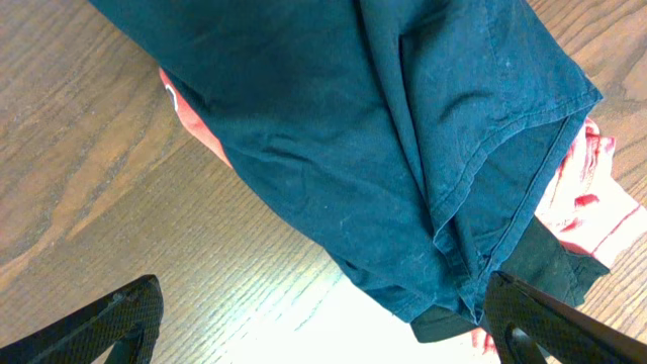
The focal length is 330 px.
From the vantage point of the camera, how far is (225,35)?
0.22m

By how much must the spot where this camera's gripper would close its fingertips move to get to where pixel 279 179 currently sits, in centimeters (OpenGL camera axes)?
(-2.8, 3.6, -12.8)

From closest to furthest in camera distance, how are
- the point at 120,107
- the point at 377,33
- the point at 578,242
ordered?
the point at 377,33
the point at 120,107
the point at 578,242

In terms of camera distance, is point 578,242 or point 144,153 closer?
point 144,153

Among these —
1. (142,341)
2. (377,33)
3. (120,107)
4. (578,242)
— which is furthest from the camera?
(578,242)

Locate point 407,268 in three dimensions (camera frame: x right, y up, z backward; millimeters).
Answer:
(63, -63, -236)

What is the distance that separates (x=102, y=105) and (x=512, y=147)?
1.030ft

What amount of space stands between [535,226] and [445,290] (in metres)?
0.09

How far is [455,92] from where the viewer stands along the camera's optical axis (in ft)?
0.74

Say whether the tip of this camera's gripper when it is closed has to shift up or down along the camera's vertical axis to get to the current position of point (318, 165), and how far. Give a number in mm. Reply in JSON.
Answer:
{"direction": "up", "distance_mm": 45}

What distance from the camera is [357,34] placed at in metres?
0.22

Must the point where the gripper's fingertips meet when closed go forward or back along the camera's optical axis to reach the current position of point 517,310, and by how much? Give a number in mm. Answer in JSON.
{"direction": "back", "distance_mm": 18}

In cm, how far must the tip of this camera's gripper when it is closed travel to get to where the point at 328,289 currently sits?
17.0

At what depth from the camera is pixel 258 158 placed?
220mm

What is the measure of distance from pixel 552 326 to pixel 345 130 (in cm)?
17.0

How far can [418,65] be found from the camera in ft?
0.72

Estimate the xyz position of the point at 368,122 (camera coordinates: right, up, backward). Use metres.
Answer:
(0.033, 0.039, -0.224)

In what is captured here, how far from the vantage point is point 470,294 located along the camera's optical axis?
0.21m

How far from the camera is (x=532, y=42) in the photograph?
24.9 centimetres

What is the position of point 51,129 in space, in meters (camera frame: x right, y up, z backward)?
(-0.197, 0.037, -0.238)

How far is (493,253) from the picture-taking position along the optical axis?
0.24 metres

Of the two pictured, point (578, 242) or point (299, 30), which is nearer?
point (299, 30)

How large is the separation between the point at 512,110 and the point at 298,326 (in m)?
0.23

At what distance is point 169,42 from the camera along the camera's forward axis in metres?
0.22

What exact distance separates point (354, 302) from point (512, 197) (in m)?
0.15

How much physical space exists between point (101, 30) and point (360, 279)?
0.27m

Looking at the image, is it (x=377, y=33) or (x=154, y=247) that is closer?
(x=377, y=33)
